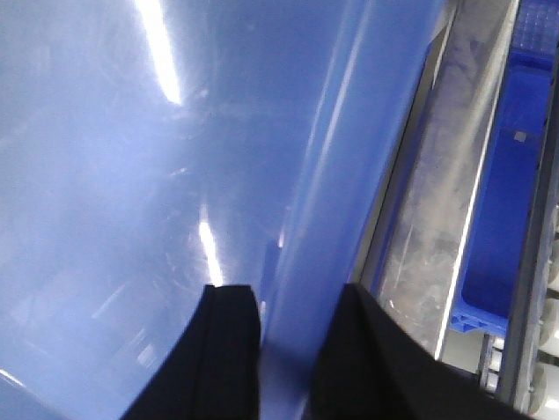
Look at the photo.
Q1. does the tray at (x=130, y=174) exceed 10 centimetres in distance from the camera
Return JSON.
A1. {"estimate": true}

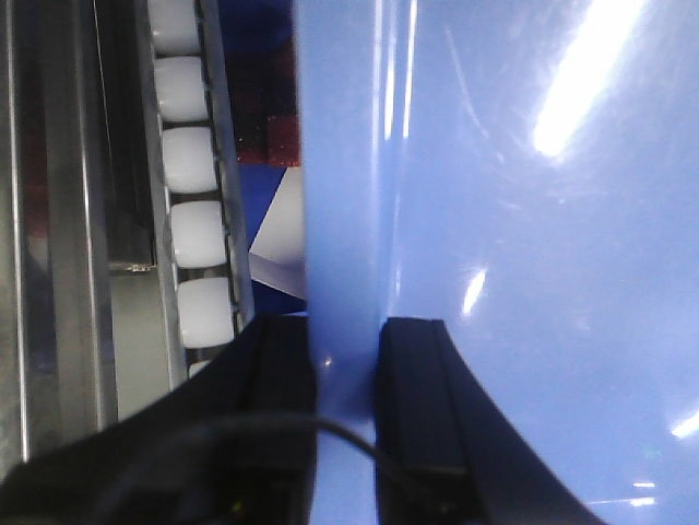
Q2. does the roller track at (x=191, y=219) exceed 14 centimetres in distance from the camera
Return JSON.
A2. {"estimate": true}

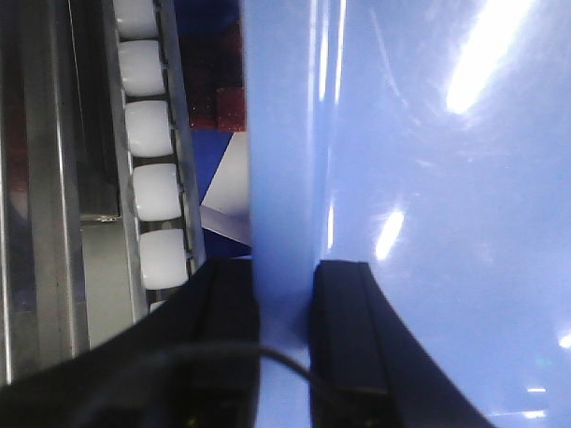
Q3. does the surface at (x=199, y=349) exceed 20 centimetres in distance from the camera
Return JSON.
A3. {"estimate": false}

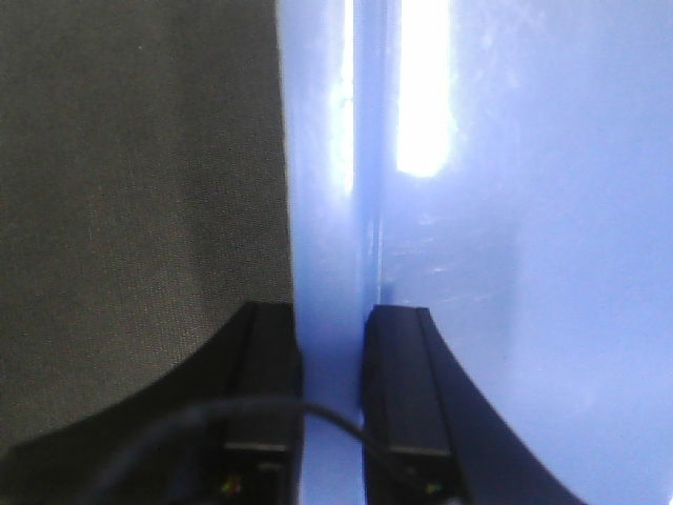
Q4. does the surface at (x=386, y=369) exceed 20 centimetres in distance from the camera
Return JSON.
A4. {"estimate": false}

